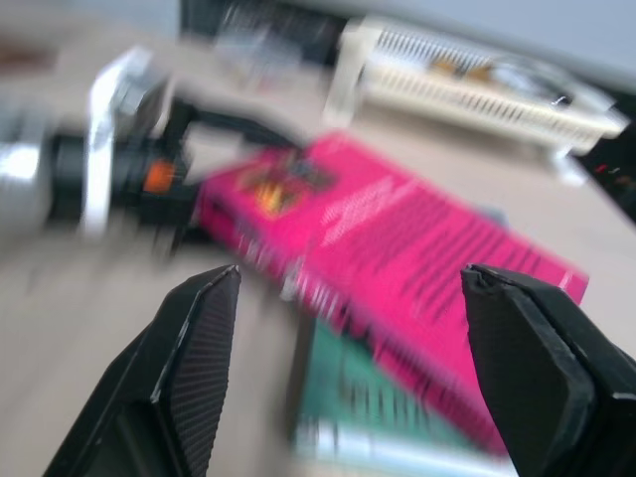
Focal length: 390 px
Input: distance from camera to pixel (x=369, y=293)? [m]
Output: around 0.219 m
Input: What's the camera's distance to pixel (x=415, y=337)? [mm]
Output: around 204 mm
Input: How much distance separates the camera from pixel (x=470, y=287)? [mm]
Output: around 96 mm
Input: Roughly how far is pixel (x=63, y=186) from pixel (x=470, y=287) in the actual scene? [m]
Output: around 0.210 m
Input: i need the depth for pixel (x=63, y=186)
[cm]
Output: around 21.0 cm
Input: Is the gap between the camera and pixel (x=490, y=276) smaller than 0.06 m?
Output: no
